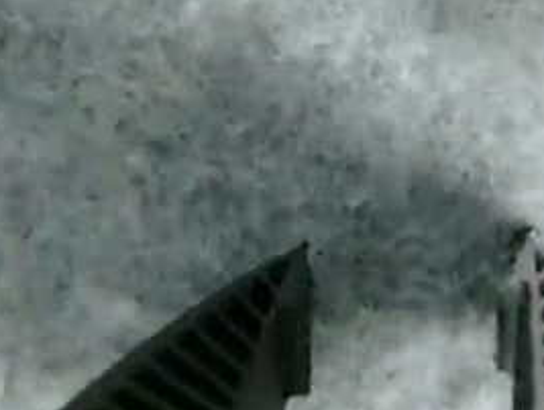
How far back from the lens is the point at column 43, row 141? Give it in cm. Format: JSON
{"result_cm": 13}
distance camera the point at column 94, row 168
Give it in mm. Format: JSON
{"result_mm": 124}
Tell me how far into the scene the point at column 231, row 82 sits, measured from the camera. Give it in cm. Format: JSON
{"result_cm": 12}
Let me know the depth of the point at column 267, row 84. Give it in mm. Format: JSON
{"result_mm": 117}
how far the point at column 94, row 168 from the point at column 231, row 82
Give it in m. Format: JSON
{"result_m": 0.02}
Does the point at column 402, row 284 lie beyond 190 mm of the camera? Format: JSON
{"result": false}
